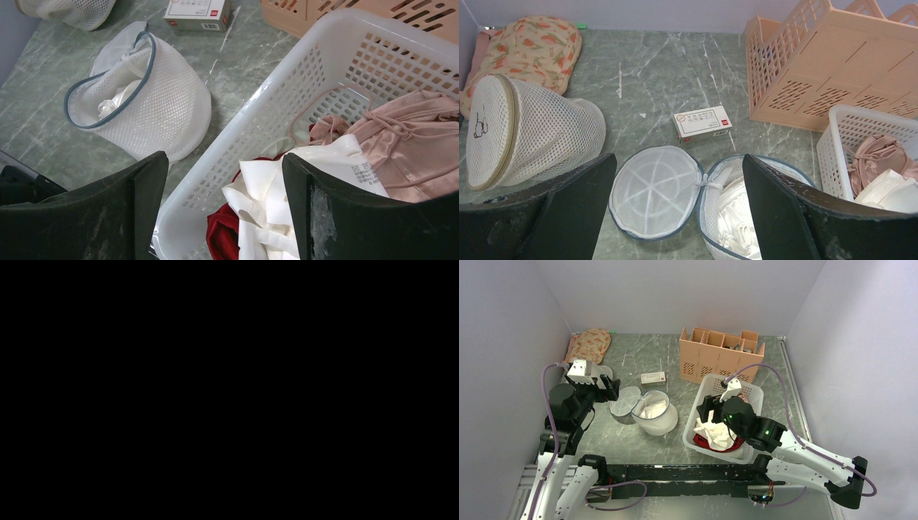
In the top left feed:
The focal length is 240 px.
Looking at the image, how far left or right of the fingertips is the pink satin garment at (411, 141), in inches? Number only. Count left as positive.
-8
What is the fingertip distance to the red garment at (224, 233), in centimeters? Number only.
17
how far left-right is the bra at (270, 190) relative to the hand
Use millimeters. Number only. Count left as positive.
-44
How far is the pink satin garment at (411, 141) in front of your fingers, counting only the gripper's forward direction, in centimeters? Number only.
8
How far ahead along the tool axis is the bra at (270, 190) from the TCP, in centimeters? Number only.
3
